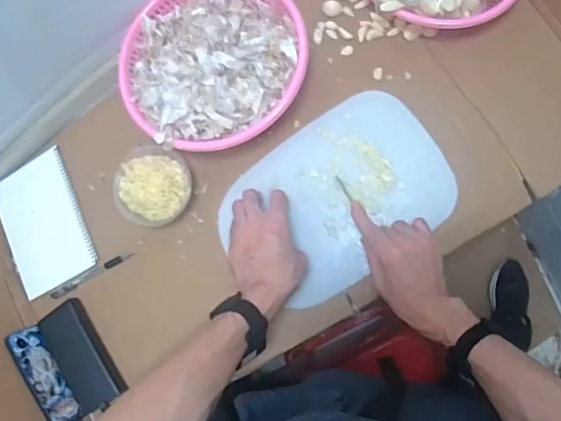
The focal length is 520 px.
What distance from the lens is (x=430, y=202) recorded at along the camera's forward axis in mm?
671

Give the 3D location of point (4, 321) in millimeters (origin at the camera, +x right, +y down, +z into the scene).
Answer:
(-406, 149, 669)

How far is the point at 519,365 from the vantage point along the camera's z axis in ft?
1.48

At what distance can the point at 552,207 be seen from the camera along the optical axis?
3.639 feet

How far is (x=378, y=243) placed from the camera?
1.978 feet

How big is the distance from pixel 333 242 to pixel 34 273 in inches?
17.84

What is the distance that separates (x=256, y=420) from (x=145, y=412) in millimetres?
153

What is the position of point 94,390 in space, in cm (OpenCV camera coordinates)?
(-27.1, 25.3, 68.0)

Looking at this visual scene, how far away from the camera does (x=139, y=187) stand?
0.66m

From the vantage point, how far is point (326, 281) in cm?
67.7

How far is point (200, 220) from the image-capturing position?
71.2cm

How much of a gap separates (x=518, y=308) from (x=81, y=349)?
1.12 meters

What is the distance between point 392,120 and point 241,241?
0.829 feet

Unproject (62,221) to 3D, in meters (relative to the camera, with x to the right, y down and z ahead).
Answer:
(-0.331, 0.007, 0.742)

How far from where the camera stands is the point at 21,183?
759 mm

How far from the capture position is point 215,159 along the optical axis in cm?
70.9
